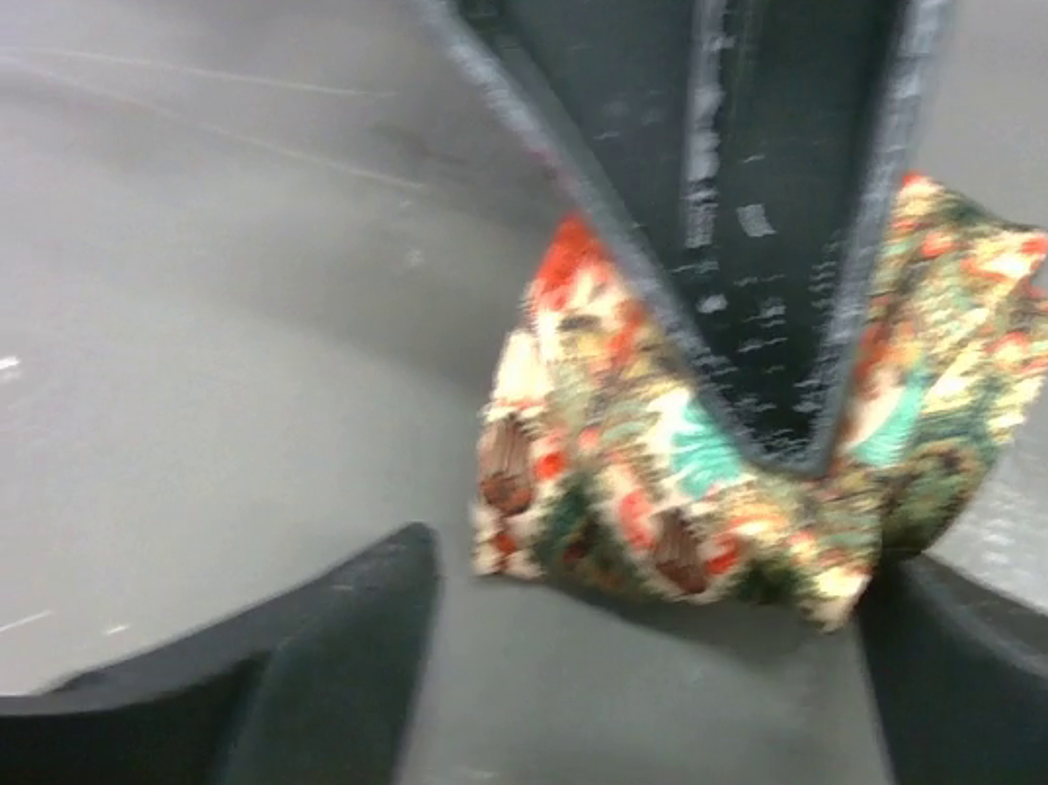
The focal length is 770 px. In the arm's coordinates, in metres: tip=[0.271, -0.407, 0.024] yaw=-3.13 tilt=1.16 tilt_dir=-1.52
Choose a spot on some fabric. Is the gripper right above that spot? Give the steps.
Fabric: at (613, 489)
Spot straight below the gripper: (639, 540)
Error right in the image ≈ 0.000 m
Error up in the image ≈ 0.002 m
Image right, in the arm's axes = (cos(yaw), sin(yaw)) = (cos(-3.13), sin(-3.13)) = (-1.000, -0.012)
Image up, in the arm's axes = (-sin(yaw), cos(yaw)) = (0.012, -1.000)
Move = error right · image right + error up · image up = 0.000 · (-1.000, -0.012) + 0.002 · (0.012, -1.000) = (0.000, -0.002) m
New position = tip + move = (0.271, -0.407) + (0.000, -0.002) = (0.271, -0.409) m
Length of the move = √(0.000² + (-0.002)²) = 0.002 m
Lined up (within 0.02 m)? 0.002 < 0.02, so yes
